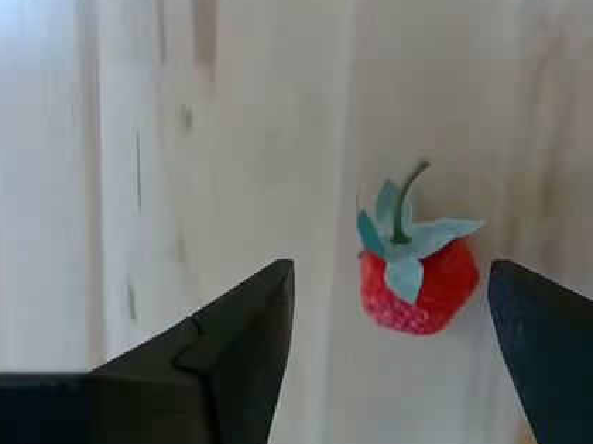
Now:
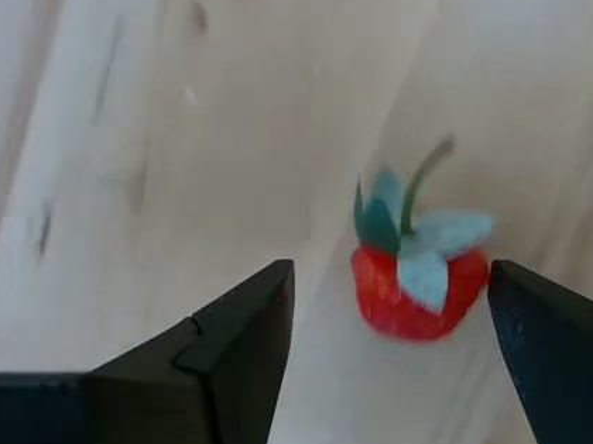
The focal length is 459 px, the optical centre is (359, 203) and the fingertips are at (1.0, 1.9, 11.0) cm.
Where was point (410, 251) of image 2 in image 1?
[403, 253]
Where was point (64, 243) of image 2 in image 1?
[145, 303]
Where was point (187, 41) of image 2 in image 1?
[183, 134]
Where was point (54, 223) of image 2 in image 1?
[135, 289]
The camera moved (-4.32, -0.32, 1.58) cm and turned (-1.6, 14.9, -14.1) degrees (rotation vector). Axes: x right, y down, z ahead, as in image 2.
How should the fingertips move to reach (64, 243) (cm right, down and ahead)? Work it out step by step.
Match in image 1: (145, 303)
Lens distortion: small
With the camera's turn undone = (145, 303) rotated by (1.6, -14.9, 14.1) degrees = (-44, 226)
Disparity in x = -44 - 64 = -108 px
Pixels from centre = -44 - 359 = -403 px
Depth = (focal length * move right - pixels from centre * move ahead) / disparity = (459 * (-4.32) - (-403) * 1.58) / (-108) = (-1982.88 - (-636.74)) / (-108) = -1346.14 / (-108) = 12.5 cm
Right of the camera = (x - centre x) * depth / focal length = (64 - 359) * 12.5 / 459 = -8.0 cm
Down from the camera = (y - centre y) * depth / focal length = (243 - 203) * 12.5 / 459 = 1.1 cm
From the fingertips = (right, down, depth) - fingertips = (-8.0, 1.1, 12.5) - (1.0, 1.9, 11.0) = (-9.0, -0.8, 1.5) cm
Between the fingers? no
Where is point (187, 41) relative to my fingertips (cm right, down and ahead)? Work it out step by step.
Match in image 1: (183, 134)
Lens distortion: small
With the camera's turn undone = (183, 134) rotated by (1.6, -14.9, 14.1) degrees = (56, 47)
Disparity in x = 56 - 187 = -131 px
Pixels from centre = 56 - 359 = -303 px
Depth = (focal length * move right - pixels from centre * move ahead) / disparity = (459 * (-4.32) - (-303) * 1.58) / (-131) = (-1982.88 - (-478.74)) / (-131) = -1504.14 / (-131) = 11.5 cm
Right of the camera = (x - centre x) * depth / focal length = (187 - 359) * 11.5 / 459 = -4.3 cm
Down from the camera = (y - centre y) * depth / focal length = (41 - 203) * 11.5 / 459 = -4.1 cm
From the fingertips = (right, down, depth) - fingertips = (-4.3, -4.1, 11.5) - (1.0, 1.9, 11.0) = (-5.3, -6.0, 0.5) cm
Between the fingers? no
